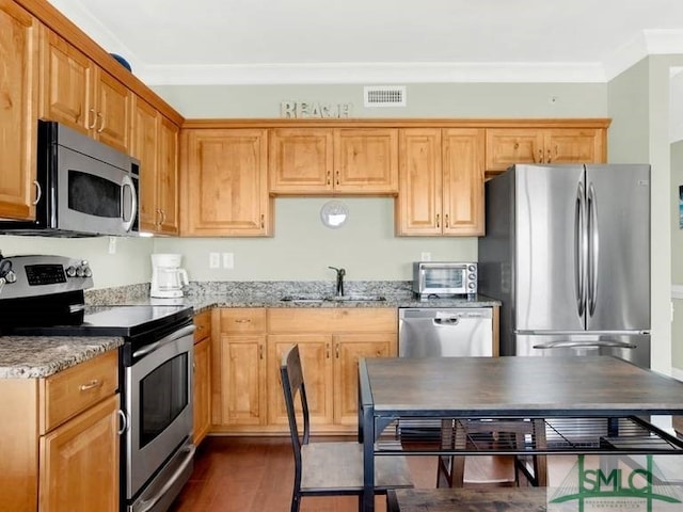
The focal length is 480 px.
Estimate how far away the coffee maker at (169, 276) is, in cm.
342.0
